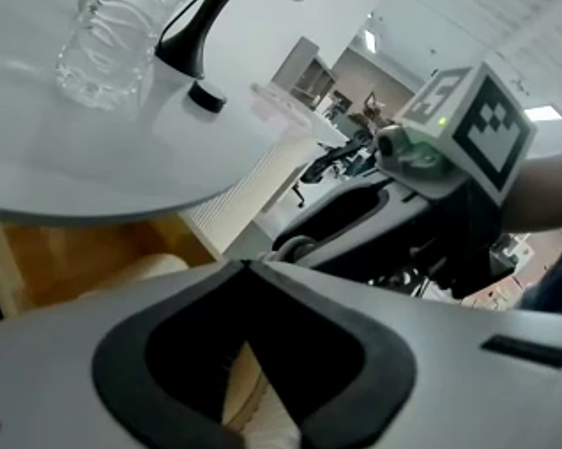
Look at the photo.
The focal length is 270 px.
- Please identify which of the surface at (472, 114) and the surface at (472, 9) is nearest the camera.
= surface at (472, 114)
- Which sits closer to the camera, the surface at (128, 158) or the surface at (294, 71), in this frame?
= surface at (128, 158)
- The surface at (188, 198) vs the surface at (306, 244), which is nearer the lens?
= surface at (188, 198)
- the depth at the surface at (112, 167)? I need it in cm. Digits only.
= 12.9
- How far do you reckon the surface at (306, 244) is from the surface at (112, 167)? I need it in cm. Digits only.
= 14.0
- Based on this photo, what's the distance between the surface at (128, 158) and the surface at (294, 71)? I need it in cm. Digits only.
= 140.0
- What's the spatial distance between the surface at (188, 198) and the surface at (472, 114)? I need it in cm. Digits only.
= 17.7
